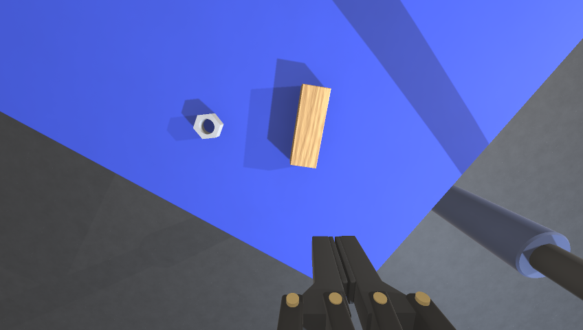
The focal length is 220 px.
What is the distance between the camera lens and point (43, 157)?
1018 millimetres

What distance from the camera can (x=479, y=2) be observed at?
0.911 ft

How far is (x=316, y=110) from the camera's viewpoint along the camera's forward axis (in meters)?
0.279

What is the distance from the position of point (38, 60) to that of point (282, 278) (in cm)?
126.0

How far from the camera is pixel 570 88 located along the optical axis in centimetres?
100.1

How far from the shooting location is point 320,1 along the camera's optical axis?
0.895 ft

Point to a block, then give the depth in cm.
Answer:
(309, 125), 28.4 cm

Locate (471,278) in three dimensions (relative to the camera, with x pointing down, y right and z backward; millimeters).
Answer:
(668, 1059, -1269)

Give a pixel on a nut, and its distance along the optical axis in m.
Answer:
(201,128), 0.300 m

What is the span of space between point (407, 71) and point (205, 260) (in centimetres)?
127.2

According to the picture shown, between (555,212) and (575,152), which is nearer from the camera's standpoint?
(575,152)

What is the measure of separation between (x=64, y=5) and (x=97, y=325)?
1.765m

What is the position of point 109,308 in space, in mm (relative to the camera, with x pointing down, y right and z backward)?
(831, -1055, -1254)

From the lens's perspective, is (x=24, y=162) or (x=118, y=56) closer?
(x=118, y=56)

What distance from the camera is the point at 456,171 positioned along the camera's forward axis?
33.7 centimetres

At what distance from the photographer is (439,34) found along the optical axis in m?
0.286

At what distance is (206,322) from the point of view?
130.1 centimetres

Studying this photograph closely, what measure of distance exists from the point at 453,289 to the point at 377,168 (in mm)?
1460

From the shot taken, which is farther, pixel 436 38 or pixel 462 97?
pixel 462 97
